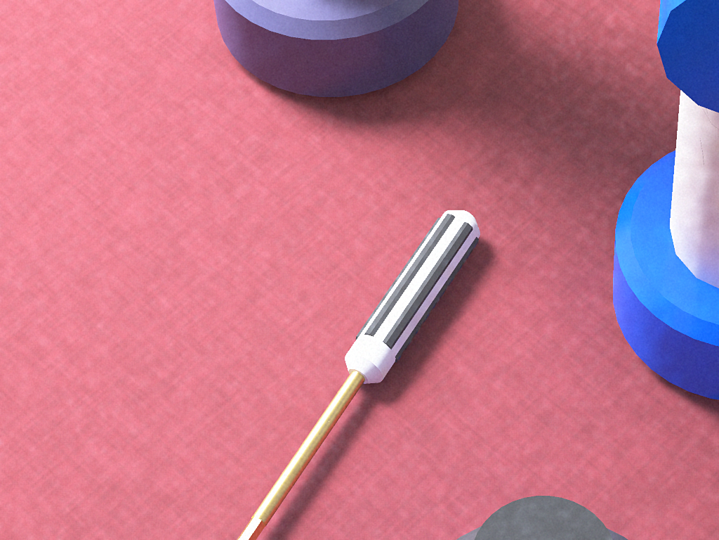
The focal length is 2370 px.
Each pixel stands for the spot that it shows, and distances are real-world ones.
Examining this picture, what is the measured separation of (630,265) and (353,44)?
115 mm

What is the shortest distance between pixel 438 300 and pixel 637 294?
63 millimetres

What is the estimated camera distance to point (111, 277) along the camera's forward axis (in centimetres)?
69.2

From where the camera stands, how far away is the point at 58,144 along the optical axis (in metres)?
0.72

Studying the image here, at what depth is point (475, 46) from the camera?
2.402 feet

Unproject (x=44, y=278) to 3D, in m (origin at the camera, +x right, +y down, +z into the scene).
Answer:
(-0.092, 0.003, 0.693)

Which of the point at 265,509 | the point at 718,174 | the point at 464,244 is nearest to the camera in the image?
the point at 718,174

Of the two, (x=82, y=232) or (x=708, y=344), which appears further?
(x=82, y=232)

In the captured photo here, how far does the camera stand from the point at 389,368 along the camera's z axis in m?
0.66

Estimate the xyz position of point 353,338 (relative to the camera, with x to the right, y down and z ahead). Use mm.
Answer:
(-2, 19, 675)

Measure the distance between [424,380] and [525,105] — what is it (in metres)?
0.10

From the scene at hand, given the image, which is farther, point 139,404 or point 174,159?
point 174,159

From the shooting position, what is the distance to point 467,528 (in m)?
0.64

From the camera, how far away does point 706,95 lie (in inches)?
21.75

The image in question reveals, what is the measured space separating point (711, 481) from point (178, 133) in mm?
196

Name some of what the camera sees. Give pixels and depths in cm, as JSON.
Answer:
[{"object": "screwdriver", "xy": [383, 339], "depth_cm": 65.9}]

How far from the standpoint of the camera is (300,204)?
70.2 centimetres

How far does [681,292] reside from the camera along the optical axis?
635mm
